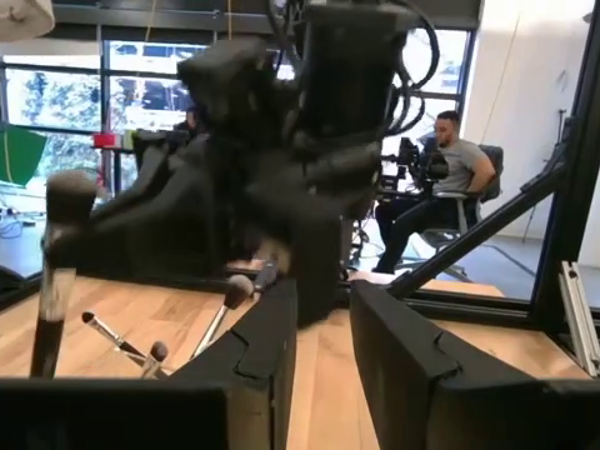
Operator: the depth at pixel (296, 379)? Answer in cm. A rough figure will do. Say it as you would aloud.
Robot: forty-two centimetres
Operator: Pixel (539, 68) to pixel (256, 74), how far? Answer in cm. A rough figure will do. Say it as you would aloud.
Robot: four hundred twenty-five centimetres
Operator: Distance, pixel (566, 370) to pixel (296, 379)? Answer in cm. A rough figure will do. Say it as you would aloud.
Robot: thirty-three centimetres
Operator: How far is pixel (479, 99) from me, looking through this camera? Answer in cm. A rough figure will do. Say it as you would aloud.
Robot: three hundred seventy-five centimetres
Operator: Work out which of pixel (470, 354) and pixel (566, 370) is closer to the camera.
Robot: pixel (470, 354)
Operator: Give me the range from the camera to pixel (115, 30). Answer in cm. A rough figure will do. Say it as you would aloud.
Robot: four hundred forty-nine centimetres
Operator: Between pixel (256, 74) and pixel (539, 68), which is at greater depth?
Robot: pixel (539, 68)
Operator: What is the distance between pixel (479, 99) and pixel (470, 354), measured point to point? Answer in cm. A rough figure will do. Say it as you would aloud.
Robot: four hundred nineteen centimetres
